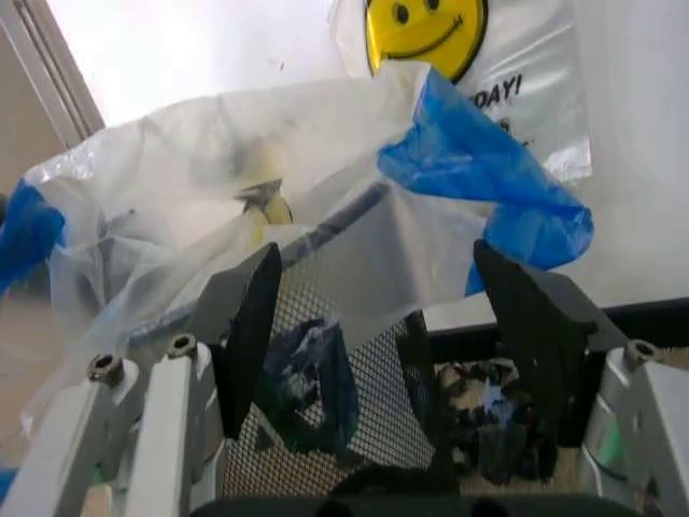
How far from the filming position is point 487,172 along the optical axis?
0.641ft

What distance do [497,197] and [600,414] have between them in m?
0.13

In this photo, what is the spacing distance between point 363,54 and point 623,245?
14.30 inches

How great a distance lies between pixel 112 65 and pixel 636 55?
91.6 cm

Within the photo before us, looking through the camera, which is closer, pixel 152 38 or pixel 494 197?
pixel 494 197

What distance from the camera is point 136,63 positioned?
2.345 feet

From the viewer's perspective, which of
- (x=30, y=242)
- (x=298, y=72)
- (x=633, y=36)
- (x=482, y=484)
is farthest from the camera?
(x=298, y=72)

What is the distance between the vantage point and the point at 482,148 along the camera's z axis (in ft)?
0.64

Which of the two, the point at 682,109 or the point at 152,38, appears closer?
the point at 682,109

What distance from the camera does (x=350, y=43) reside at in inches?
17.89

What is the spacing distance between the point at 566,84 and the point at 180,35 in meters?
0.63

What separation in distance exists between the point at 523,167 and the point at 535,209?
2.1 cm

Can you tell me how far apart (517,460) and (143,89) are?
0.84 metres

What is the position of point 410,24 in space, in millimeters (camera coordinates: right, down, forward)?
(78, -204, 391)

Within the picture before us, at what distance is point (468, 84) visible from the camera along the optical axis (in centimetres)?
41.9

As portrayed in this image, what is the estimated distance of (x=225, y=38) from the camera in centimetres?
58.9

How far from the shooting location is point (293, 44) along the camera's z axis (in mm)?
534

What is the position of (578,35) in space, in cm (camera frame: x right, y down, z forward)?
(25.5, -18.6, 36.9)

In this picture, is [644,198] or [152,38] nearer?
[644,198]

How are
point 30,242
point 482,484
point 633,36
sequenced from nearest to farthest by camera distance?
1. point 30,242
2. point 633,36
3. point 482,484

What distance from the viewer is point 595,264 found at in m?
0.44

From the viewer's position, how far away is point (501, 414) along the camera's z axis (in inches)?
18.48

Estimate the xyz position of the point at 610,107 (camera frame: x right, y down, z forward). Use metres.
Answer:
(0.298, -0.131, 0.380)
